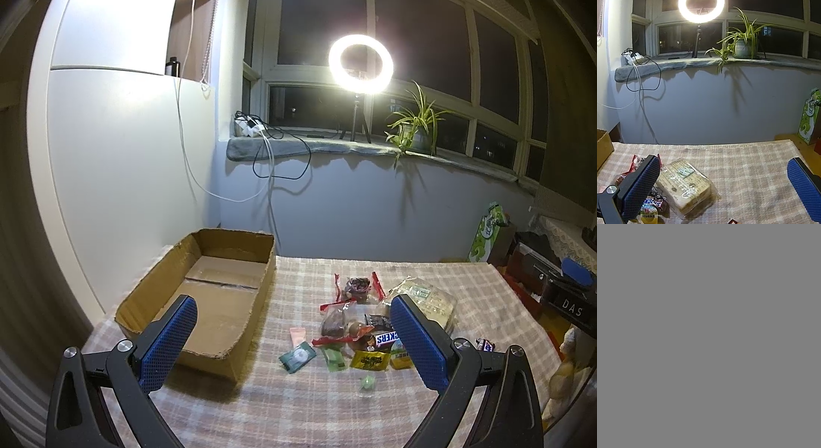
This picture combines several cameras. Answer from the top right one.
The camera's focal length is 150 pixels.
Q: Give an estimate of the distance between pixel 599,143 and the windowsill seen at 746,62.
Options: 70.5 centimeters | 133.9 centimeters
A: 70.5 centimeters
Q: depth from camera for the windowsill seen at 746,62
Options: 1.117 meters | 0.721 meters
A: 0.721 meters
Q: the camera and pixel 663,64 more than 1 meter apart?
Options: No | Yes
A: No
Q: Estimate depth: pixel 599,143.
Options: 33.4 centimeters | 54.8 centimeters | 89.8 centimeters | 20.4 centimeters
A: 33.4 centimeters
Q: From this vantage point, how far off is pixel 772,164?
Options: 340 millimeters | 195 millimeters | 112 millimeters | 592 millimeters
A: 340 millimeters
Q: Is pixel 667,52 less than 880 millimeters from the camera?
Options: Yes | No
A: No
